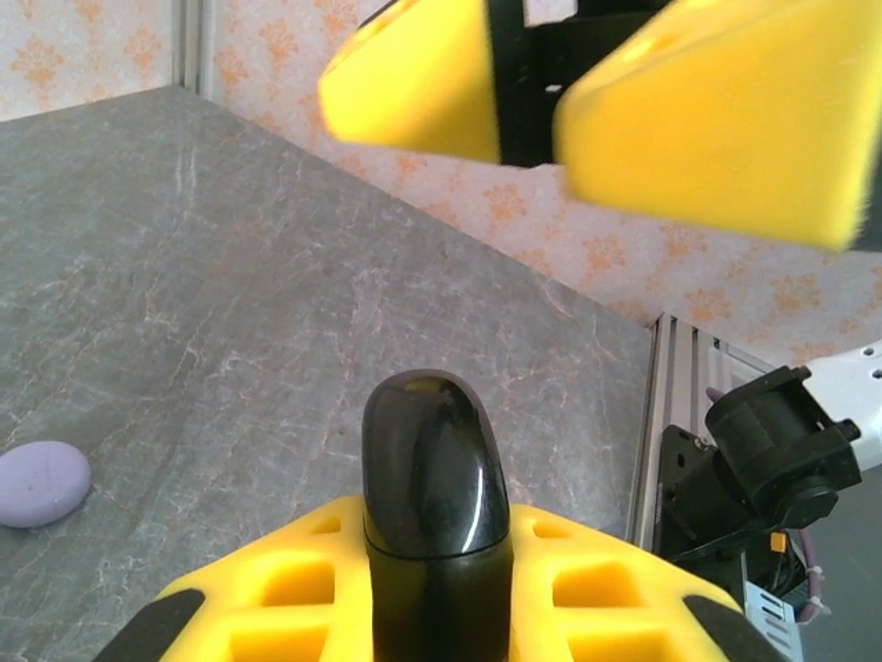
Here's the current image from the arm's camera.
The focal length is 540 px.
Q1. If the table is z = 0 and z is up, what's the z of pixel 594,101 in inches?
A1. 12.3 inches

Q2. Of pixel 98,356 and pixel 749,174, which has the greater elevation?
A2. Pixel 749,174

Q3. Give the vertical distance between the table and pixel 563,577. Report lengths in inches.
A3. 10.6 inches

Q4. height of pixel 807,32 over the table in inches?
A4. 12.9 inches

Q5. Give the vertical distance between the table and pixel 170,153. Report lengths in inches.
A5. 0.0 inches

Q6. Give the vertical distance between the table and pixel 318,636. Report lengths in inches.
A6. 10.4 inches

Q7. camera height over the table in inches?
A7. 12.9 inches

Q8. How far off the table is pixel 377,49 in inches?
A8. 11.3 inches

